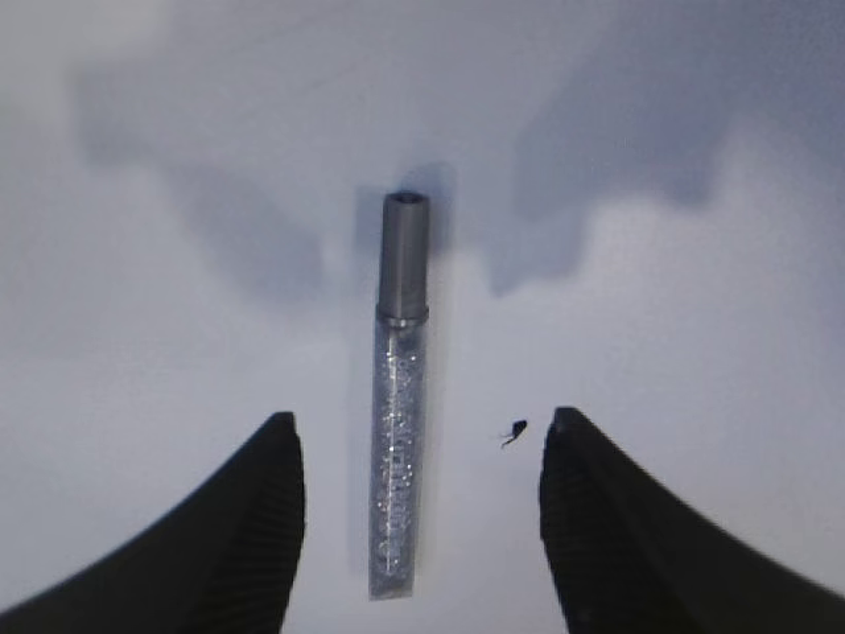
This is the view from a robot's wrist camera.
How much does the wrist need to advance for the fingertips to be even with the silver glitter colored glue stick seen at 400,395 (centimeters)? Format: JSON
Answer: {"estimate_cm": 4.8}
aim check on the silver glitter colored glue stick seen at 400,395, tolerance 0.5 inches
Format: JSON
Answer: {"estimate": false}
